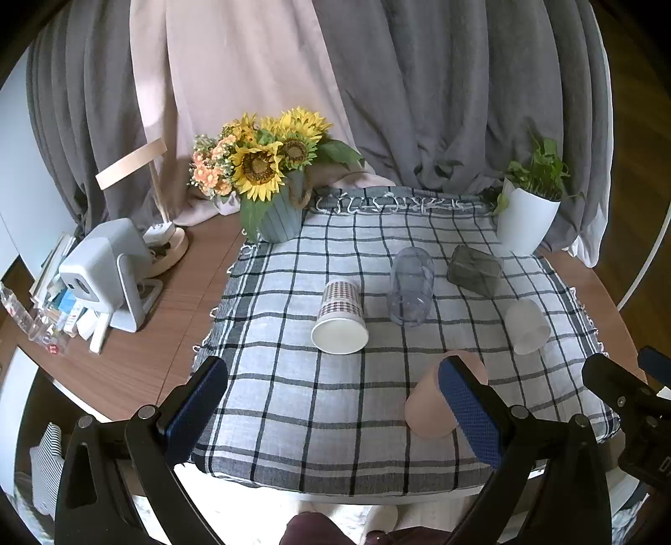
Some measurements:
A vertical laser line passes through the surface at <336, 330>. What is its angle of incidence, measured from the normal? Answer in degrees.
82
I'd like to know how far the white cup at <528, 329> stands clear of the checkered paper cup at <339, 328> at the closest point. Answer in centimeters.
20.8
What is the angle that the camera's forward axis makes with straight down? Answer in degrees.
48
